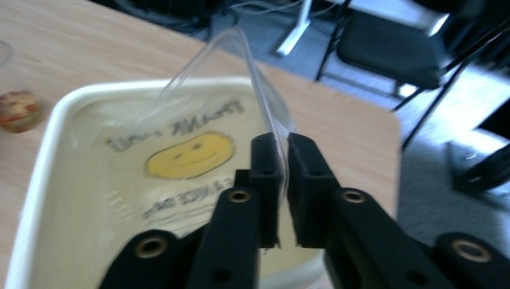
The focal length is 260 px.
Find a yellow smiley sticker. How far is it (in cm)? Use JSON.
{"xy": [190, 159], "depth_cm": 26.6}
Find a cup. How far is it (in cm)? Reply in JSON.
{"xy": [19, 105], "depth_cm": 32.0}
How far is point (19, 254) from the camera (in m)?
0.117
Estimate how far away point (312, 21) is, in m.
1.924
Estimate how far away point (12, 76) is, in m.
0.386
